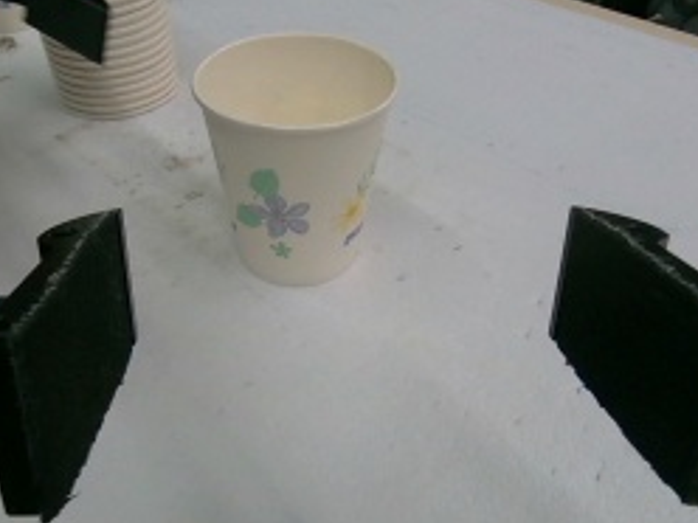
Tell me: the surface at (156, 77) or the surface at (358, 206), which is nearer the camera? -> surface at (358, 206)
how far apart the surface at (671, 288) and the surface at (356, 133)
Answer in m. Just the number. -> 0.135
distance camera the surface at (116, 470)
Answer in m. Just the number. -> 0.189
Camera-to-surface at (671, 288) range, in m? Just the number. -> 0.085
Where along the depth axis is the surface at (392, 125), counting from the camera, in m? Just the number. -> 0.349
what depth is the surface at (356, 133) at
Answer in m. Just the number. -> 0.206
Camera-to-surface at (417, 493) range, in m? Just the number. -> 0.191
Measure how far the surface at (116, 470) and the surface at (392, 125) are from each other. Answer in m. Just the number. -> 0.236
